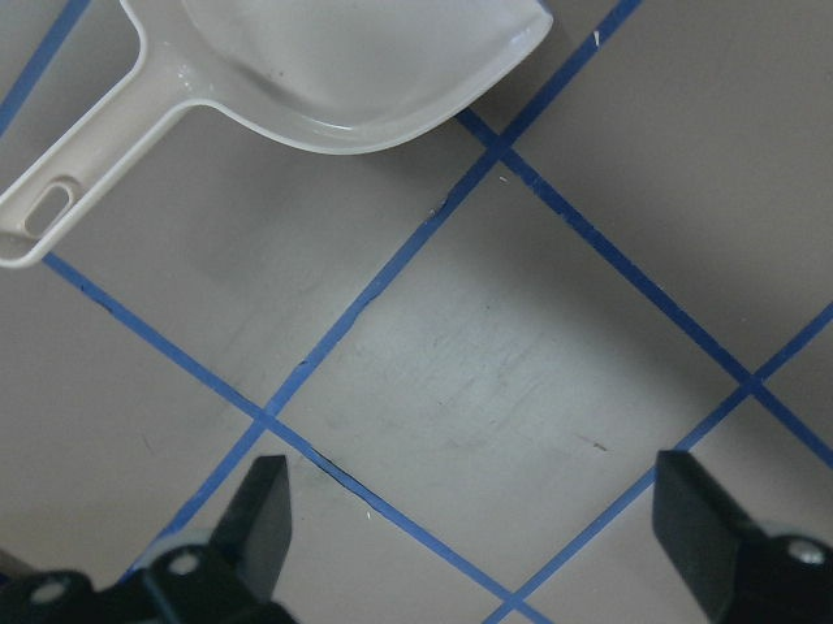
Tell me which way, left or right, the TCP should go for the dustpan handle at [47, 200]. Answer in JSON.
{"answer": "left"}

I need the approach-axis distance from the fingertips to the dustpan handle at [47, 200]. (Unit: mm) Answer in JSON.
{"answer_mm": 180}

